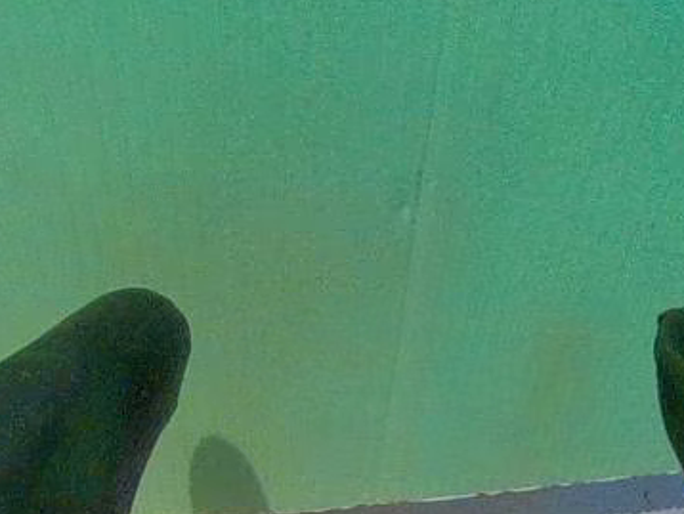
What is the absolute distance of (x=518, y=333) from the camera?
166 mm

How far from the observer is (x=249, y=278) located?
0.149 meters

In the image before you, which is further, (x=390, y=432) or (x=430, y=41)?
(x=390, y=432)

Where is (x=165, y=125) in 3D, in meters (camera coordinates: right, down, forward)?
(-0.030, -0.022, 0.132)

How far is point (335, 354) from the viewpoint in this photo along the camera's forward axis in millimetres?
163

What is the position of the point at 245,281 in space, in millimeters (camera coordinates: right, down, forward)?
(-18, 5, 150)

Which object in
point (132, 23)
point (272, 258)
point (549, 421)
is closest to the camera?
point (132, 23)

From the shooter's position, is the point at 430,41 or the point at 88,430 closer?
the point at 88,430

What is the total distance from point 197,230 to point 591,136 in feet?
0.242

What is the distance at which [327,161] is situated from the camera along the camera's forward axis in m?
0.139

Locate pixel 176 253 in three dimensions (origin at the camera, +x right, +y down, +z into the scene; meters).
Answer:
(-0.030, -0.001, 0.144)

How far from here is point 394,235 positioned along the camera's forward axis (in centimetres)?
15.0

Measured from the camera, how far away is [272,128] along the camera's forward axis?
0.135 meters

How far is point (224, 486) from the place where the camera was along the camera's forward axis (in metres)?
0.183

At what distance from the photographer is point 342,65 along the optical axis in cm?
13.1

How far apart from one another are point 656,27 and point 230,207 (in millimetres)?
80

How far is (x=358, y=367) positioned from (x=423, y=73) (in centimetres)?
6.4

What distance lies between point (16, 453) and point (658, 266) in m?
0.132

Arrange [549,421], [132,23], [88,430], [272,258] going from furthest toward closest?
1. [549,421]
2. [272,258]
3. [132,23]
4. [88,430]

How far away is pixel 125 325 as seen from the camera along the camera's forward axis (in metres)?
0.091

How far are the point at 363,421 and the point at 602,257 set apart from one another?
0.204 feet

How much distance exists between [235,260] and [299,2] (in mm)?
49

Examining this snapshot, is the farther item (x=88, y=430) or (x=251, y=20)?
(x=251, y=20)
